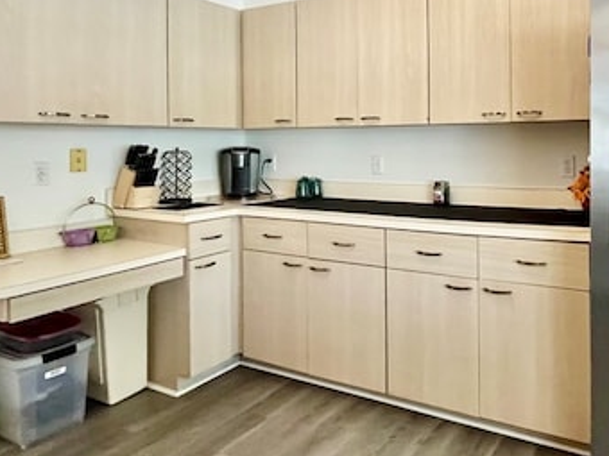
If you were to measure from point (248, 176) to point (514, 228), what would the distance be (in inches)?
79.2

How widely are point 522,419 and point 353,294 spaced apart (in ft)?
3.14

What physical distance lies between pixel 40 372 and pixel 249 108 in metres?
1.79

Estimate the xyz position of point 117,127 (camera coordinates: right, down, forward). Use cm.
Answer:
(-101, -58, 318)

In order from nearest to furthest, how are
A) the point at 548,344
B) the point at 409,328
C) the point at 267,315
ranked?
the point at 548,344
the point at 409,328
the point at 267,315

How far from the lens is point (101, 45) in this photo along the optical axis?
2748mm

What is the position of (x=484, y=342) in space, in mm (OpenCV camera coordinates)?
(796, 497, 2243)

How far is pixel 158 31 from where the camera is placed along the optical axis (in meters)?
2.98

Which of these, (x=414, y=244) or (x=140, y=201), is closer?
(x=414, y=244)

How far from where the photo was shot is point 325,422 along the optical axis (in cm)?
258

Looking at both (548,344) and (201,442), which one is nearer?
(548,344)

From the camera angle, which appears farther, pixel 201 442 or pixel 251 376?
pixel 251 376

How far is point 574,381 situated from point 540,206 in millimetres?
968

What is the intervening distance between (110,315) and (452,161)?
1943mm

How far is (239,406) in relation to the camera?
2806mm

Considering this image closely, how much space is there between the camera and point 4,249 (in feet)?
9.07

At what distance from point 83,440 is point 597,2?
2737mm

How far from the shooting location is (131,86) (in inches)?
113

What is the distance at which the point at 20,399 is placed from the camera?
103 inches

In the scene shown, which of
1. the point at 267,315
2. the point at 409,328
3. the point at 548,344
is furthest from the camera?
the point at 267,315

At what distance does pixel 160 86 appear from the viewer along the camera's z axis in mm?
3014

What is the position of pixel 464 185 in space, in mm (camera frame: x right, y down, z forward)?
(931, -248, 2890)

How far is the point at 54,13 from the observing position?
2571mm
